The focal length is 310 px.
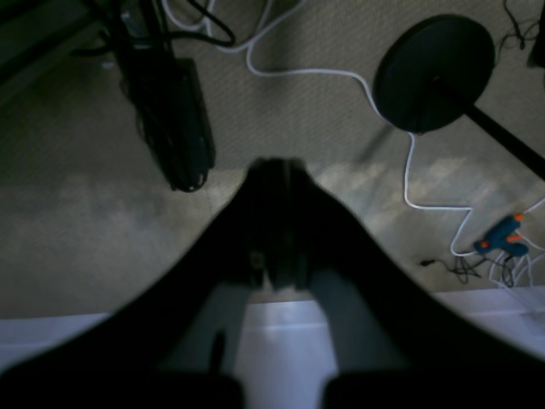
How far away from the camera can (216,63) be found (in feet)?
1.938

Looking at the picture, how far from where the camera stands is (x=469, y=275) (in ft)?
3.702

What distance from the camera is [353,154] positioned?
29.03 inches

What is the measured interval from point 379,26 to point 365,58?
58 mm

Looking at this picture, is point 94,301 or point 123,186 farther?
point 94,301

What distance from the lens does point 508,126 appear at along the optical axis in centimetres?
71.7

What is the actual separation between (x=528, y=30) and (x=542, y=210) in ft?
1.977

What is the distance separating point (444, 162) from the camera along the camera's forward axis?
76.5cm

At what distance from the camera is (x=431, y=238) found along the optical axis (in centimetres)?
96.1

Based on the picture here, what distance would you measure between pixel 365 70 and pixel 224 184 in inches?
16.03

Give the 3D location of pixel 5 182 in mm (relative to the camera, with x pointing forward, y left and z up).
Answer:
(735, 606, 50)

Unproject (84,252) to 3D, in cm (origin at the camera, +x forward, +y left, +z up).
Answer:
(89.7, 52.4, -13.5)

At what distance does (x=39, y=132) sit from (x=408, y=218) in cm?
92.8

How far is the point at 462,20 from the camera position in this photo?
54.1cm

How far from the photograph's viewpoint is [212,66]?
1.946 ft

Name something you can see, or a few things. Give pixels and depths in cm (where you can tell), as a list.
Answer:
- white cable [406, 173]
- blue glue gun [502, 239]: 97.0 cm

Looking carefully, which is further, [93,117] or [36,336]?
[36,336]
